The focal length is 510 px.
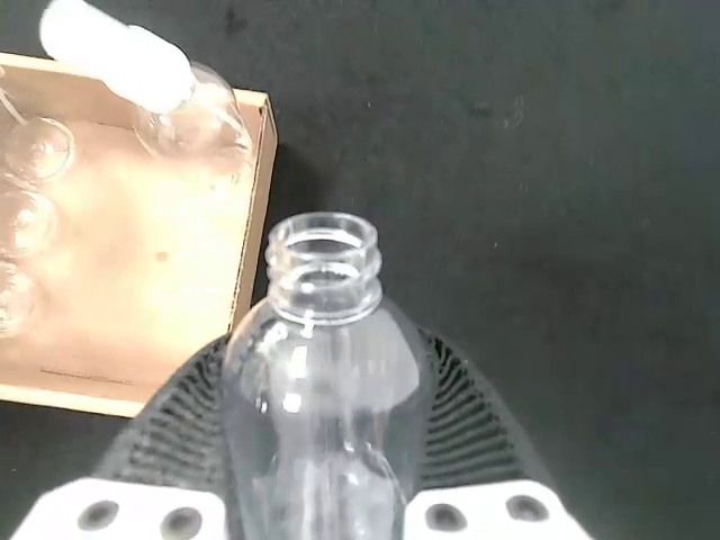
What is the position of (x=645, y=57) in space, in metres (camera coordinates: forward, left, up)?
(0.294, -0.168, 0.119)

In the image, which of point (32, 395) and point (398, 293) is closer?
point (32, 395)

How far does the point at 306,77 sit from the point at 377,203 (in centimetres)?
8.4

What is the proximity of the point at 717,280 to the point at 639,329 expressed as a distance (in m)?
0.051

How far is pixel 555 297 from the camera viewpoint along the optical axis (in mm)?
272

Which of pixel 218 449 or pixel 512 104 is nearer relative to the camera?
pixel 218 449

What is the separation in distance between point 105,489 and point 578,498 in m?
0.249

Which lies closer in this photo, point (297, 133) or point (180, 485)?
point (180, 485)

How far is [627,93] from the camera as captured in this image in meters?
0.290

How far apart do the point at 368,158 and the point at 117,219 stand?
0.461 ft

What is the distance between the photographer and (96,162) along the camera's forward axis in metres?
0.281

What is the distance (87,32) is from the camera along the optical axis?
0.494 ft

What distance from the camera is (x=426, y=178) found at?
282mm

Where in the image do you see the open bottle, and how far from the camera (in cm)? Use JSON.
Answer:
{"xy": [321, 293], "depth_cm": 10.2}

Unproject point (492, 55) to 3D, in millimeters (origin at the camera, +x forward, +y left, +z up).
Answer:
(293, -80, 120)

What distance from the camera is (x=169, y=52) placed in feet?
0.564

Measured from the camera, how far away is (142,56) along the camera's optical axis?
165 mm

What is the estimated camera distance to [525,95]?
0.290 m
